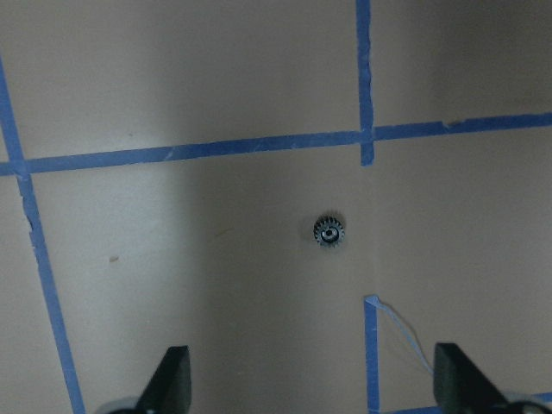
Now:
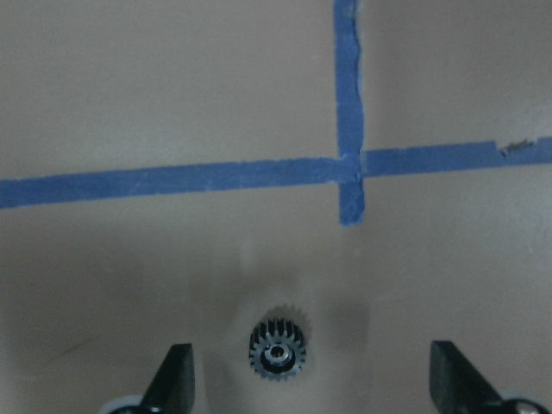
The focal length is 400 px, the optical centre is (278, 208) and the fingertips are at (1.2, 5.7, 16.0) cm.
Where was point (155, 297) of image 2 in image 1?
[264, 205]
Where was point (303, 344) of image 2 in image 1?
[343, 228]
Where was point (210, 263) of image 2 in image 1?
[293, 187]
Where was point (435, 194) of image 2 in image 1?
[410, 149]
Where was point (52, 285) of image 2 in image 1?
[212, 199]
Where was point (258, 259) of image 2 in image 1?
[319, 184]
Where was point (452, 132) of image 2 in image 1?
[419, 117]
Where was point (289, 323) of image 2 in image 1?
[335, 218]
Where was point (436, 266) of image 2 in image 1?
[412, 188]
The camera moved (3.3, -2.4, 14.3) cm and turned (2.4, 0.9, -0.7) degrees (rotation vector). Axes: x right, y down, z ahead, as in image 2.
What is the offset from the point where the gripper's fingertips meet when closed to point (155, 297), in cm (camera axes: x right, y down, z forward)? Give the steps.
Same point in image 1: (264, 205)
Lens distortion: small
With the camera's turn undone = (264, 205) rotated by (-2.4, -0.9, 0.7) degrees = (258, 222)
Shift in x = 258 - 155 = 103 px
Pixels from centre = 258 - 278 = -20 px
Depth = (focal length · move right - pixels from centre · move ahead) / shift = (400 · 3.3 - (-20) · 14.3) / 103 = (1320 - (-286)) / 103 = 1606 / 103 = 15.6 cm
Right of the camera = (x - centre x) · depth / focal length = (155 - 278) · 15.6 / 400 = -4.8 cm
Down from the camera = (y - centre y) · depth / focal length = (297 - 208) · 15.6 / 400 = 3.5 cm
From the fingertips = (right, down, depth) - fingertips = (-4.8, 3.5, 15.6) - (1.2, 5.7, 16.0) = (-6.0, -2.2, -0.4) cm
Between the fingers? no
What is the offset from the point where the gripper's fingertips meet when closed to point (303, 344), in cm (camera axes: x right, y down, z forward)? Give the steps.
Same point in image 1: (343, 228)
Lens distortion: small
With the camera's turn undone = (343, 228) rotated by (-2.4, -0.9, 0.7) degrees = (336, 246)
Shift in y = 246 - 344 = -98 px
Pixels from centre = 246 - 208 = 38 px
Depth = (focal length · move down - pixels from centre · move ahead) / shift = (400 · (-2.4) - 38 · 14.3) / (-98) = (-960 - 543.4) / (-98) = -1503.4 / (-98) = 15.3 cm
Right of the camera = (x - centre x) · depth / focal length = (303 - 278) · 15.3 / 400 = 1.0 cm
Down from the camera = (y - centre y) · depth / focal length = (344 - 208) · 15.3 / 400 = 5.2 cm
From the fingertips = (right, down, depth) - fingertips = (1.0, 5.2, 15.3) - (1.2, 5.7, 16.0) = (-0.2, -0.5, -0.7) cm
Between the fingers? yes
